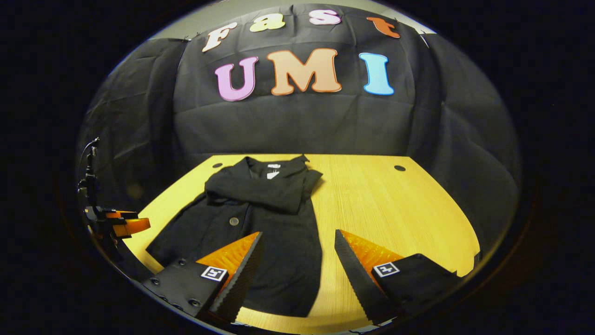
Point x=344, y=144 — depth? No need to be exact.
30 inches.
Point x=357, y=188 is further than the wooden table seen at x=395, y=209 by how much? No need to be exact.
4 inches.
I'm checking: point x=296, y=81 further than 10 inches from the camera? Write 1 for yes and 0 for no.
1
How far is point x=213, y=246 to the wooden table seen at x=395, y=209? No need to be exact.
18 inches.
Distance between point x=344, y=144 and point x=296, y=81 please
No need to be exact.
18 inches.
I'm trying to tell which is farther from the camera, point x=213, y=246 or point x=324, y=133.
Point x=324, y=133.
